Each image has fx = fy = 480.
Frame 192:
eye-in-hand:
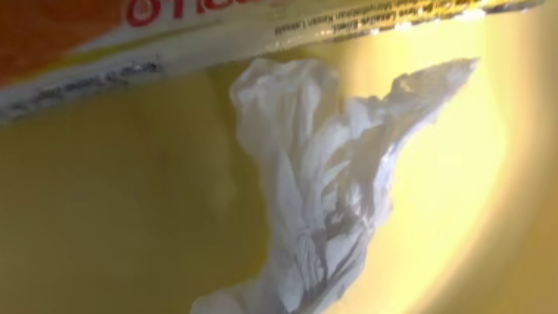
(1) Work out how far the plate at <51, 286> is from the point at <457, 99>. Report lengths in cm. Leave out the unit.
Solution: 10
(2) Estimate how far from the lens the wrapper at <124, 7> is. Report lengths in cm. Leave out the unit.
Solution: 9
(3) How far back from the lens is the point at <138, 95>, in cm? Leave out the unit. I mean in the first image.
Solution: 10
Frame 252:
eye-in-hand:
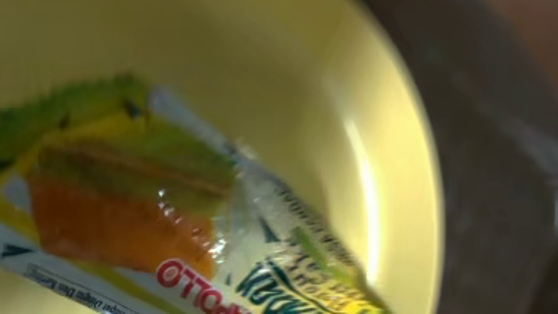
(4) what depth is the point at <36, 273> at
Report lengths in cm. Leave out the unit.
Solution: 9
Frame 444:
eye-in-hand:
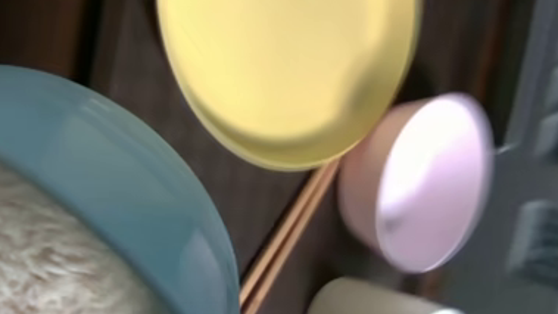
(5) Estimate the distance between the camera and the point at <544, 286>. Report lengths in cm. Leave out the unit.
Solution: 39
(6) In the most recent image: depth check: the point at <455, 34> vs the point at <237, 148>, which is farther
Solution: point at <455, 34>
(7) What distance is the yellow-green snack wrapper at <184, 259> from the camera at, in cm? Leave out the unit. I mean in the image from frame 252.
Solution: 12
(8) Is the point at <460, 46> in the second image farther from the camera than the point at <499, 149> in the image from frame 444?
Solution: No.
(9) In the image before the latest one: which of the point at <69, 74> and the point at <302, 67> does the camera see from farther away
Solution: point at <302, 67>
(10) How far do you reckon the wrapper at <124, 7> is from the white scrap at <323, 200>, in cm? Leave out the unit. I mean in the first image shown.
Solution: 5
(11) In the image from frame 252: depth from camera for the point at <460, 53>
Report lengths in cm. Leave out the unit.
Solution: 18
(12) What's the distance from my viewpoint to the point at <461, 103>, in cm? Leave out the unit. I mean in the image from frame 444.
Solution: 34
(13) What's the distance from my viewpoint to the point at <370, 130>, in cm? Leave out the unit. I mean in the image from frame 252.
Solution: 14
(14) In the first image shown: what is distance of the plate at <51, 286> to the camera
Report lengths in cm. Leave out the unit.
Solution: 10
